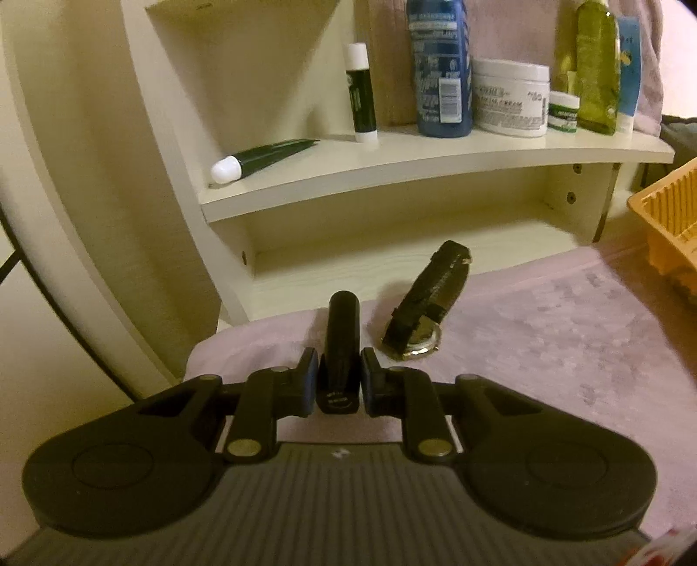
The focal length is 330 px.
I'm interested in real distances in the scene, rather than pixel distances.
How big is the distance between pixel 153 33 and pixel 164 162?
7.2 centimetres

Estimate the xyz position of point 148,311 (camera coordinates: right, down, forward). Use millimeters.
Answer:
(-213, 38, 316)

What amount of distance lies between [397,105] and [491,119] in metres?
0.07

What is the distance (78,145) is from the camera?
7.65 inches

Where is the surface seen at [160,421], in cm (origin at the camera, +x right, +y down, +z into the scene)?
(-4.3, 3.4, 6.3)

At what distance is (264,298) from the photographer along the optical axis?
24.4 centimetres

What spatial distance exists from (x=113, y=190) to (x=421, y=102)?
263mm

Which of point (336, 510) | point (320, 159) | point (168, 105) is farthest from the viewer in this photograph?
point (320, 159)

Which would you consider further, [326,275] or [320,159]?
[326,275]

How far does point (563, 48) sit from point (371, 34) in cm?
18.6

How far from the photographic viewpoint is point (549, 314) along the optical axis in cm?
18.3

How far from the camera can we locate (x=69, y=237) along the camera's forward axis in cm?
20.5

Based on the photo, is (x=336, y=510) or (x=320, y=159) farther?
(x=320, y=159)

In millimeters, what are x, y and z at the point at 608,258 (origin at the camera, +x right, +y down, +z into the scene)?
(235, -16, 213)

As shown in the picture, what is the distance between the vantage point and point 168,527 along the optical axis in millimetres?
34

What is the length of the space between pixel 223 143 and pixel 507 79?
21.1cm

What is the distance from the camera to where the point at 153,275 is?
0.30m

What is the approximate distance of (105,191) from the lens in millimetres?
229

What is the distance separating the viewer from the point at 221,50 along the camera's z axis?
181 millimetres

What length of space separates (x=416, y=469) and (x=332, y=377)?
74mm

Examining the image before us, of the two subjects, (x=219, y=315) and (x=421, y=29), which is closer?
(x=421, y=29)

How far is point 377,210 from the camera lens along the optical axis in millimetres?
285

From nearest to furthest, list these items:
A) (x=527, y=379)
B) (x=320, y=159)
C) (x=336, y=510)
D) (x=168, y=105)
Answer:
(x=336, y=510)
(x=168, y=105)
(x=527, y=379)
(x=320, y=159)
